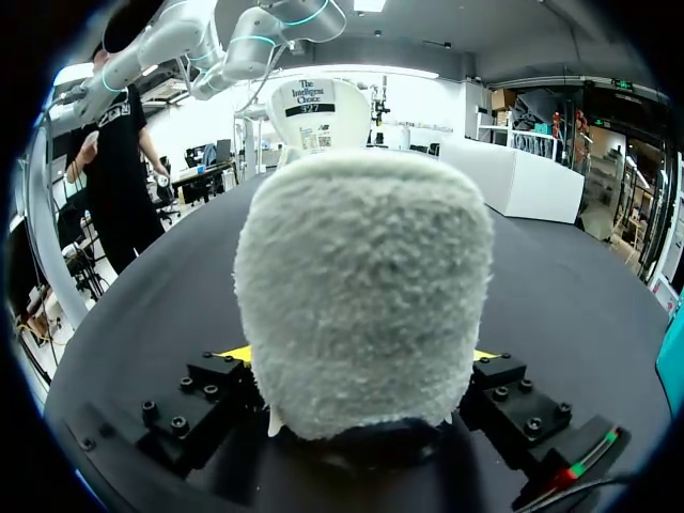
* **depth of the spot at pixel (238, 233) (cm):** 29.5
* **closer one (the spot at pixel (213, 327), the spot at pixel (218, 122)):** spot at pixel (213, 327)
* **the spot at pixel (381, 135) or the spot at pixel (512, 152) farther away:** spot at pixel (381, 135)
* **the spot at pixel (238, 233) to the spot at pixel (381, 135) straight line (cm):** 377.1
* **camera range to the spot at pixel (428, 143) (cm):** 345.5
